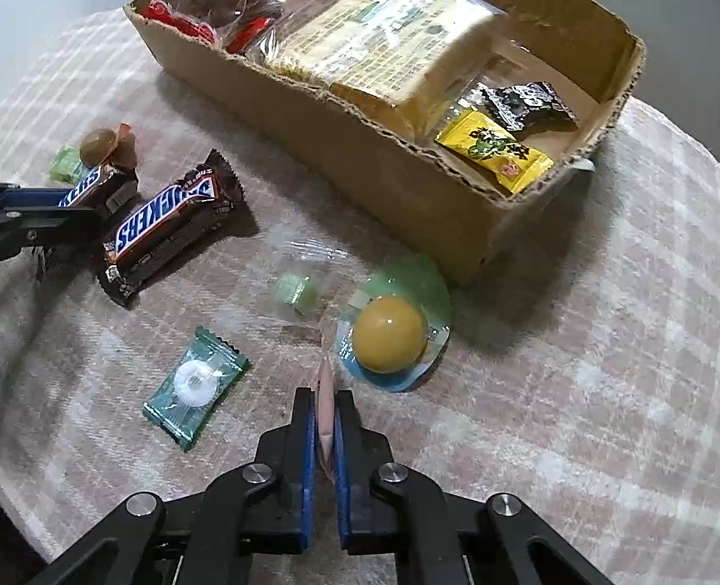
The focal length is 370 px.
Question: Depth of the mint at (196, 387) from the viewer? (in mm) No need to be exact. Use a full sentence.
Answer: The mint at (196, 387) has a depth from the camera of 128 mm.

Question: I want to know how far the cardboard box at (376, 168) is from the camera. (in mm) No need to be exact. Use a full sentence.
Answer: The distance between the lens and the cardboard box at (376, 168) is 110 mm.

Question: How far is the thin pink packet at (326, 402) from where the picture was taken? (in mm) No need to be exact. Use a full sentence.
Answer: The thin pink packet at (326, 402) appears at a camera distance of 118 mm.

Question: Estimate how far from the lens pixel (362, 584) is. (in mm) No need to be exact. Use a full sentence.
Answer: In camera coordinates, pixel (362, 584) has a depth of 106 mm.

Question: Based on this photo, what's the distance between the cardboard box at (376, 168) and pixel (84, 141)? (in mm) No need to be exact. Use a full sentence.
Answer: The distance from the cardboard box at (376, 168) to pixel (84, 141) is 183 mm.

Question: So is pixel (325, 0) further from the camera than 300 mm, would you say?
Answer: No

